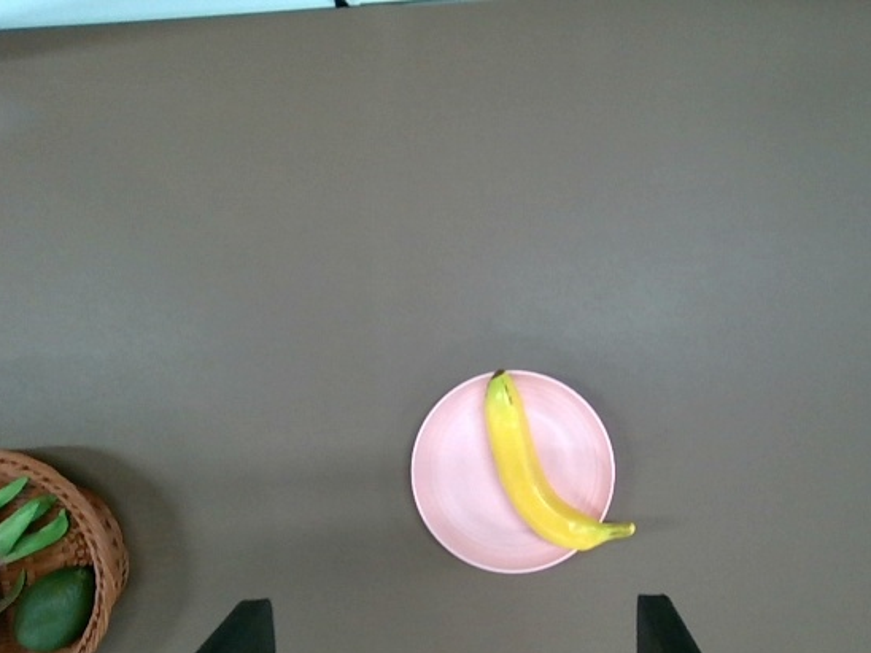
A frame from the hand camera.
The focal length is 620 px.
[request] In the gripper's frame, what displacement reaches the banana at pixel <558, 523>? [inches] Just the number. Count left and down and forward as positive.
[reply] (-2.9, 4.6, 15.8)
